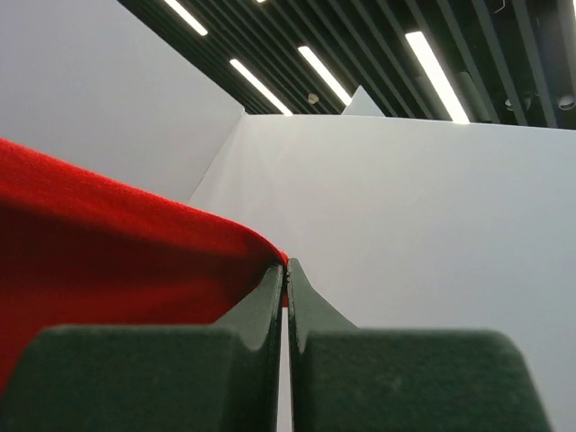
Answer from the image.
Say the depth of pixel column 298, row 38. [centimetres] about 266.6 cm
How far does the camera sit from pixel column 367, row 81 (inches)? about 105.3 in
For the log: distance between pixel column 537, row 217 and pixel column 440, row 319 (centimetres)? about 11.6 cm
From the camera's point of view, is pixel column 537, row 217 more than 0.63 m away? no
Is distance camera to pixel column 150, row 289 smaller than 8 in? yes
